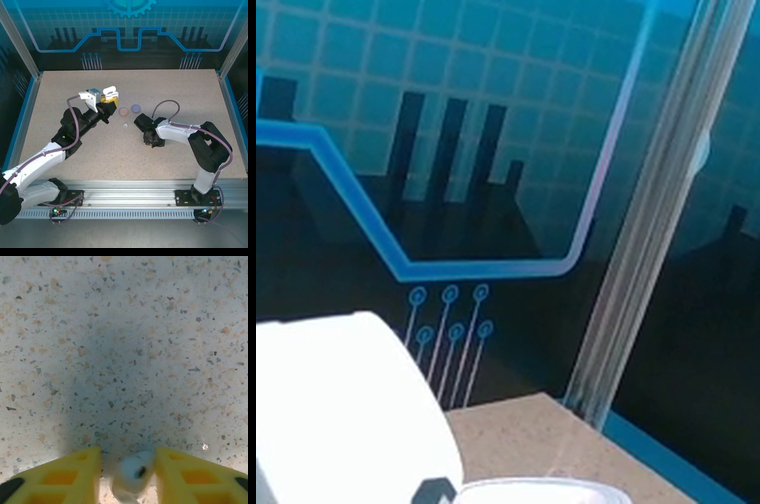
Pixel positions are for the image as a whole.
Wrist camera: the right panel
Tell me if the point at (373, 296) is beyond 1 m from the camera.
(A) Yes
(B) No
(B)
Tell me if the point at (642, 368) is beyond 0.65 m from the camera.
(A) No
(B) Yes
(B)
Tell me if the point at (450, 494) is beyond 0.2 m from the camera.
(A) Yes
(B) No
(B)
Tell me if the point at (305, 121) is beyond 0.3 m from the camera.
(A) No
(B) Yes
(B)
Tell me if the point at (362, 121) is beyond 1 m from the camera.
(A) No
(B) Yes
(A)
Tell me if the point at (509, 163) is beyond 0.5 m from the camera.
(A) No
(B) Yes
(B)
